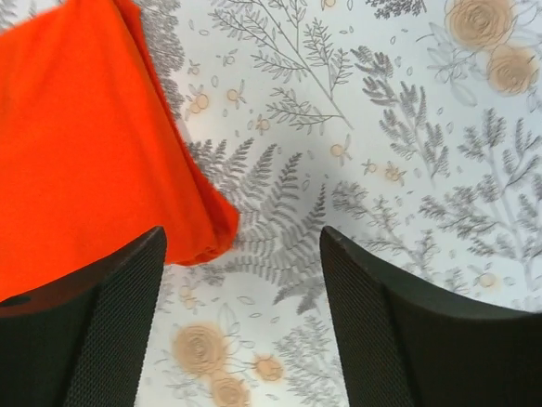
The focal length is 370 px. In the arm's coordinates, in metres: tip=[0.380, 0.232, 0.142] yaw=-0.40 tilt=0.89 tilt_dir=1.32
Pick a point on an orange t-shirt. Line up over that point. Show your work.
Orange t-shirt: at (70, 161)
Where the gripper would land: (274, 213)
Offset right in the image ≈ -0.151 m
Offset up in the image ≈ 0.039 m
Image right, in the arm's axes = (cos(yaw), sin(yaw)) = (cos(-0.40), sin(-0.40)) = (0.921, -0.389)
Image up, in the arm's axes = (-sin(yaw), cos(yaw)) = (0.389, 0.921)
Move = offset right × image right + offset up × image up = -0.151 × (0.921, -0.389) + 0.039 × (0.389, 0.921) = (-0.124, 0.095) m
Target = tip + move = (0.380, 0.232) + (-0.124, 0.095) = (0.256, 0.327) m
Length of the move = √((-0.124)² + 0.095²) = 0.156 m
Lined up before moving (within 0.02 m)? 0.156 ≥ 0.02, so no
